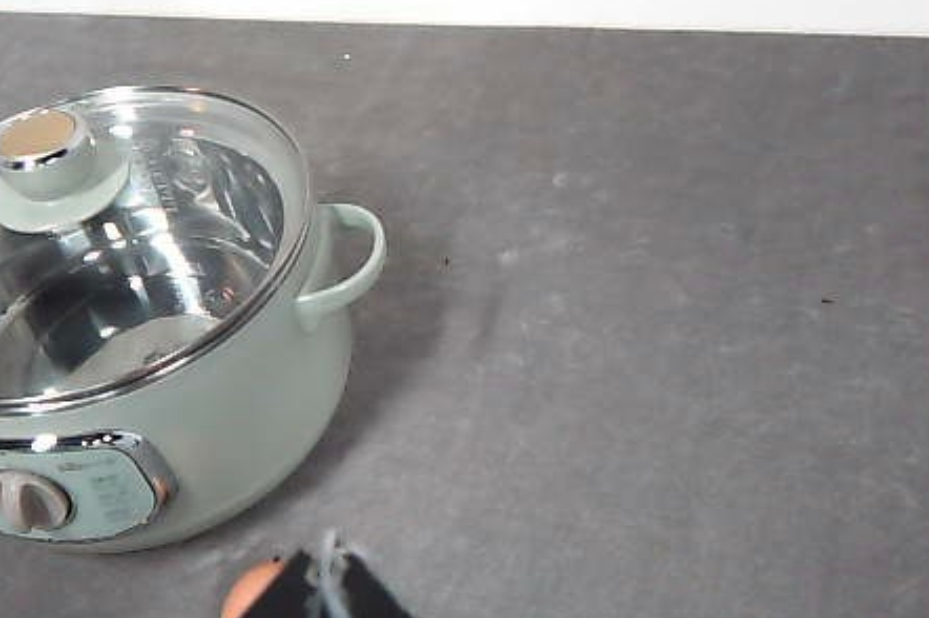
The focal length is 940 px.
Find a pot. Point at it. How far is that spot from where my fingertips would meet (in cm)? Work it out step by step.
Where the fingertips would meet: at (333, 570), depth ≈ 13.4 cm
Pot: at (118, 394), depth ≈ 39.9 cm
Forward = object depth - fingertip depth = 39.9 - 13.4 = 26.5 cm
Right of the fingertips ≈ -9.1 cm
Down from the fingertips ≈ -2.3 cm
Total distance = √(forward² + right² + down²) = √(26.5² + (-9.1)² + (-2.3)²) = 28.1 cm
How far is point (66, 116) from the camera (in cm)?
45.2
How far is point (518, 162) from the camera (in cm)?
65.7
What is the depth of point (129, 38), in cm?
86.0
